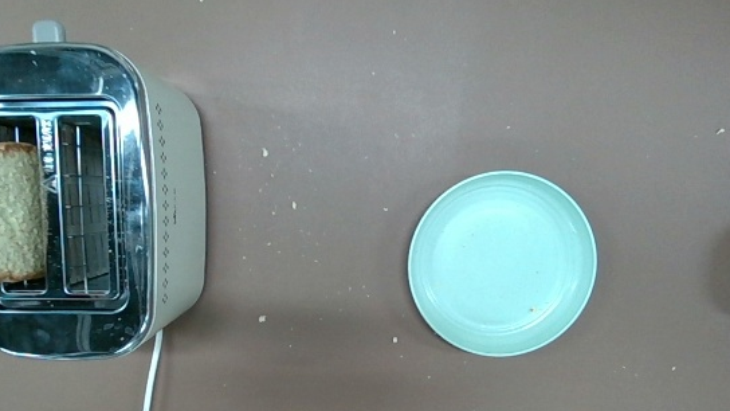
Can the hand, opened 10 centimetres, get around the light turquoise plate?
no
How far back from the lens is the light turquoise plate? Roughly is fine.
~56 centimetres
